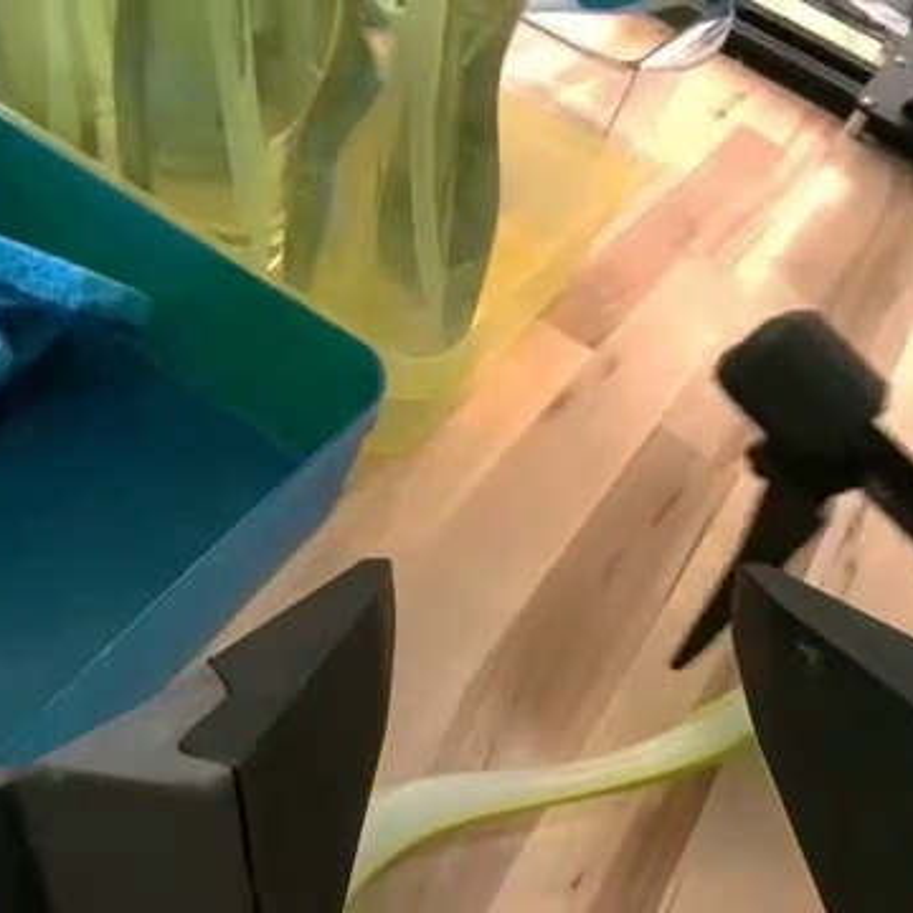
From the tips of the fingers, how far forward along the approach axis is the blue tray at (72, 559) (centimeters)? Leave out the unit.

14.8

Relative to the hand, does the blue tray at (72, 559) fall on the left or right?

left

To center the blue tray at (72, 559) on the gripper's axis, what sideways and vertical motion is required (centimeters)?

left by 15.5 and down by 6.7

